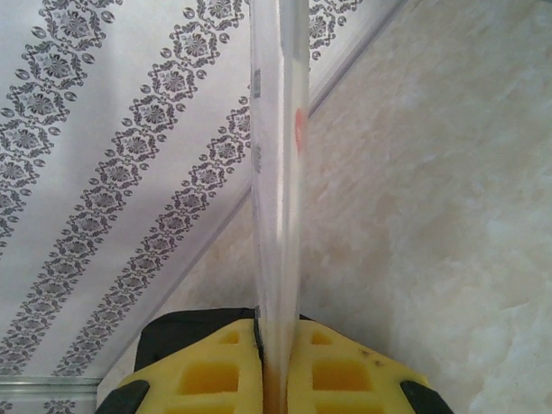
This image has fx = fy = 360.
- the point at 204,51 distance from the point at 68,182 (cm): 29
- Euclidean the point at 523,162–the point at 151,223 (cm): 57
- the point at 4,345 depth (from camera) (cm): 73
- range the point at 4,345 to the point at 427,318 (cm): 84
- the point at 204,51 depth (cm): 49
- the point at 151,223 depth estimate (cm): 65
